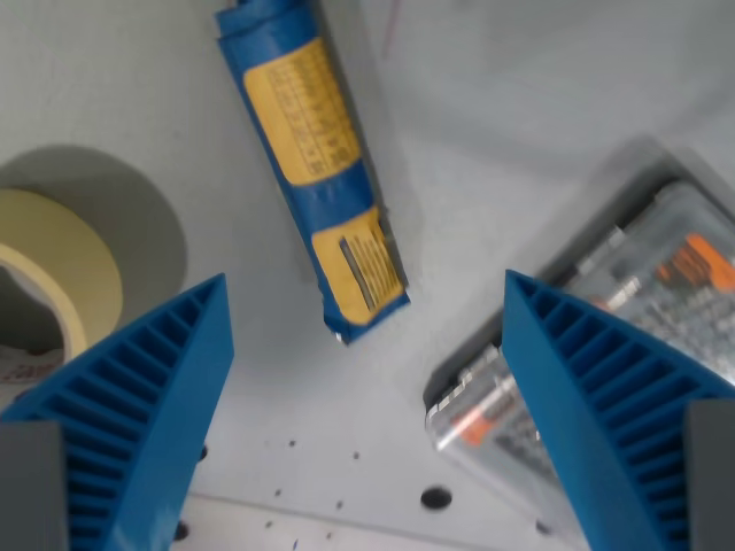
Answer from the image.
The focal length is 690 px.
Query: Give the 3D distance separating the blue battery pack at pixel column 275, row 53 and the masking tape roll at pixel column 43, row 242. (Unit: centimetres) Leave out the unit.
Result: 12.5
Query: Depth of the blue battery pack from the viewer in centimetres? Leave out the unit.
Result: 26.1
